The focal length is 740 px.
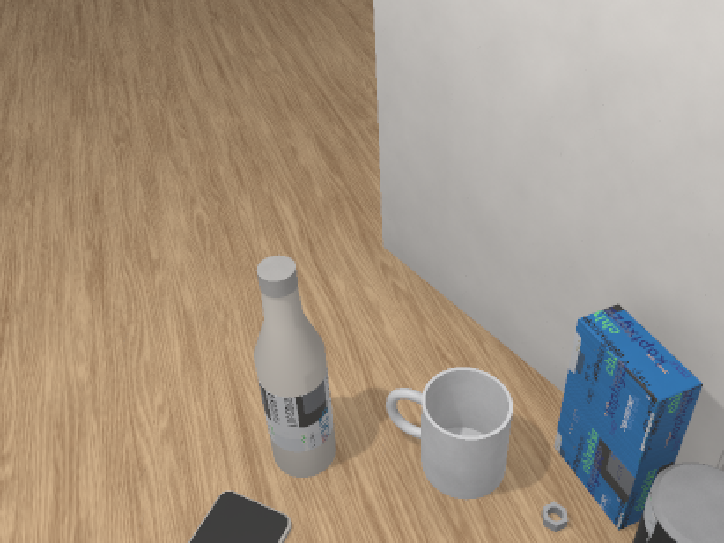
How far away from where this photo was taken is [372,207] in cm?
99.6

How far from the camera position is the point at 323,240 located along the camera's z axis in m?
0.948

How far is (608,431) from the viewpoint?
60.8 centimetres

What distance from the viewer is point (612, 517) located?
649mm

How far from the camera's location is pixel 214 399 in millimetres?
763

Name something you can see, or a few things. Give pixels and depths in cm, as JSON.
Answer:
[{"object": "mug", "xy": [467, 415], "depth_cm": 70.9}, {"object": "bottle", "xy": [293, 374], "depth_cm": 59.9}, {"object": "box", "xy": [622, 411], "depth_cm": 58.0}]

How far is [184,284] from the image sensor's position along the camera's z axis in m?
0.896

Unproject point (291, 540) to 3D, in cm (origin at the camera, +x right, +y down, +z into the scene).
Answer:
(-6.2, 22.8, 64.8)

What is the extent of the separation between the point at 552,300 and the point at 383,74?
286mm

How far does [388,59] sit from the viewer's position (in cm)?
74.5

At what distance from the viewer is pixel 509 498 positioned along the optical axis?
67.1 cm

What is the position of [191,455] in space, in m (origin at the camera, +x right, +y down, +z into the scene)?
(-0.165, 0.175, 0.714)
